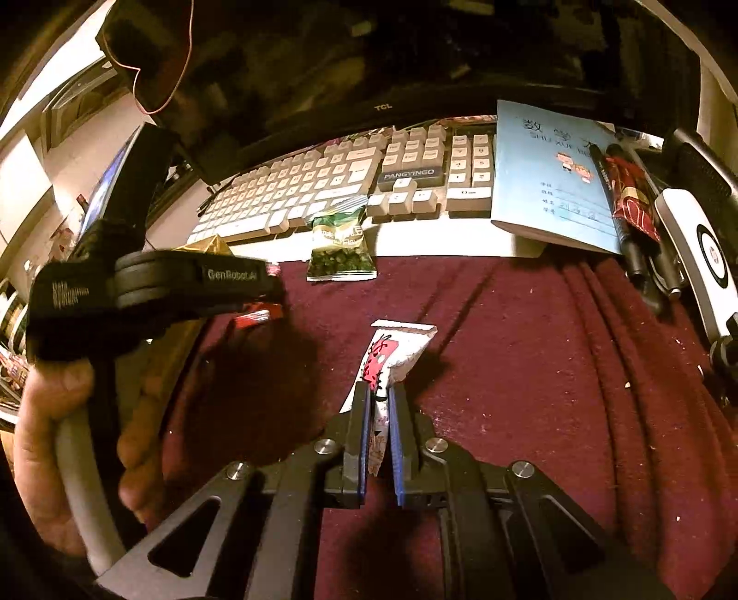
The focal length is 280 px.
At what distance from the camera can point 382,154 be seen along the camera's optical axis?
245mm

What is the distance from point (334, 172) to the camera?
0.821 feet

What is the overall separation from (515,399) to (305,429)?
10.5 centimetres

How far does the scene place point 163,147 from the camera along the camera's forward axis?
9.0 cm

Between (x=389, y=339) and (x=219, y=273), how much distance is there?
0.080 metres

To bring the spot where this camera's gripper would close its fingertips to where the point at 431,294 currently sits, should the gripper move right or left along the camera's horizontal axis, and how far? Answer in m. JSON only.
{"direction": "right", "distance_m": 0.032}

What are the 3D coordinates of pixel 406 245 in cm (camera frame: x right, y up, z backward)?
(2.2, 5.1, -19.6)

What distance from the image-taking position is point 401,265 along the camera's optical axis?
189 millimetres

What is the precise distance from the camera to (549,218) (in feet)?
0.440

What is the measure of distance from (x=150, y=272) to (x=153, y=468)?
6.77 inches

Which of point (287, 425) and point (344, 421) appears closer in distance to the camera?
point (344, 421)

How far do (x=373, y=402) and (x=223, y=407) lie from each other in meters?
0.116

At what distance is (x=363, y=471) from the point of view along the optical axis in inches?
2.80

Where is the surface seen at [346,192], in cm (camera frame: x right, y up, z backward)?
(-2.4, 10.6, -22.6)

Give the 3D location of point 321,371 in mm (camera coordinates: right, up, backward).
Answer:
(-30, -31, -158)

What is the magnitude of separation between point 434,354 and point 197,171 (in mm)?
500

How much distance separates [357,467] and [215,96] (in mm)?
425

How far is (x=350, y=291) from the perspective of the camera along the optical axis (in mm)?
189

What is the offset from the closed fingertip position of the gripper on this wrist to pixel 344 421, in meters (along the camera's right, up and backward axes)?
(-0.011, 0.001, 0.036)

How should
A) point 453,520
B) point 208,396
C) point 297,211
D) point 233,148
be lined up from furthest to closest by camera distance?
point 233,148 > point 297,211 > point 208,396 > point 453,520

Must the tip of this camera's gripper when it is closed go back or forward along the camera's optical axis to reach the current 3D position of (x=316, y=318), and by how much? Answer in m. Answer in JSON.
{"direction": "forward", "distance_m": 0.055}

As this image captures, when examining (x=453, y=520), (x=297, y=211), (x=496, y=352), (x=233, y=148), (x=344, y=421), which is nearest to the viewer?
(x=453, y=520)

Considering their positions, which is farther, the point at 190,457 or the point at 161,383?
the point at 161,383

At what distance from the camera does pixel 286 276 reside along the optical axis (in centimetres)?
22.6

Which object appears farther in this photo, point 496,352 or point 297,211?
point 297,211

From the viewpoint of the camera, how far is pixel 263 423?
5.85 inches

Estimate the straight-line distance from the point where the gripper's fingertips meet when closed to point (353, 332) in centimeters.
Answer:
4.9
